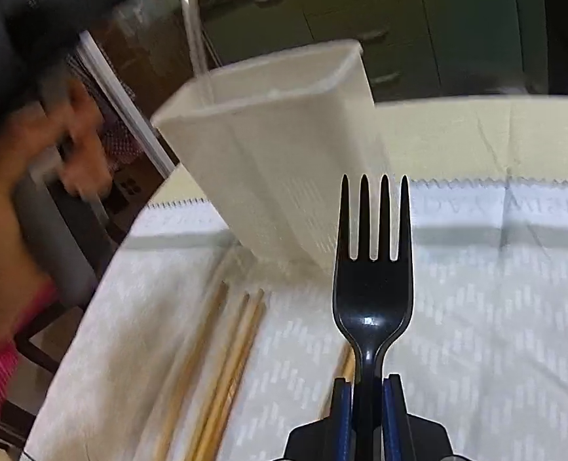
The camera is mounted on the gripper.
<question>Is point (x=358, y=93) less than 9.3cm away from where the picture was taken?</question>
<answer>No</answer>
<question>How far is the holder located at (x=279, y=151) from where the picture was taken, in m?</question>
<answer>About 0.238m</answer>
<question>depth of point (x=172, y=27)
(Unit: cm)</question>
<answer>About 136.8cm</answer>
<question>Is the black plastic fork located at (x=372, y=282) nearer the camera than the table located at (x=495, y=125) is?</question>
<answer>Yes</answer>
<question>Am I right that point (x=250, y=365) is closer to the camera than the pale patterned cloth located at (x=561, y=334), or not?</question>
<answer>No</answer>
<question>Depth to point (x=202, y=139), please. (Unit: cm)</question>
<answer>About 25.6cm</answer>
